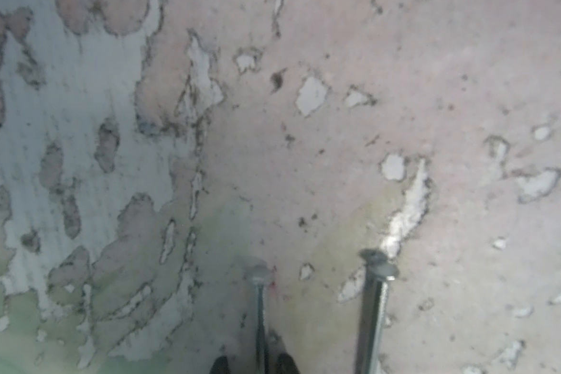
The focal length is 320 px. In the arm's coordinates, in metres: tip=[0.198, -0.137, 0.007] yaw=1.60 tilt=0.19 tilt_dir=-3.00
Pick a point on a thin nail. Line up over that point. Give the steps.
Thin nail: at (260, 344)
Going straight down, the gripper lands at: (251, 362)
Offset right in the picture ≈ 0.002 m
Offset up in the picture ≈ 0.007 m
Picture right, in the arm's axes = (cos(yaw), sin(yaw)) = (cos(1.60), sin(1.60)) = (-0.029, 1.000)
Picture up, in the arm's axes = (-sin(yaw), cos(yaw)) = (-1.000, -0.029)
Move = offset right × picture right + offset up × picture up = 0.002 × (-0.029, 1.000) + 0.007 × (-1.000, -0.029) = (-0.007, 0.002) m
Goal = tip + move = (0.198, -0.137) + (-0.007, 0.002) = (0.191, -0.135) m
Length of the move = √((-0.007)² + 0.002²) = 0.007 m
Lined up to begin with (within 0.02 m)? 0.007 < 0.02, so yes
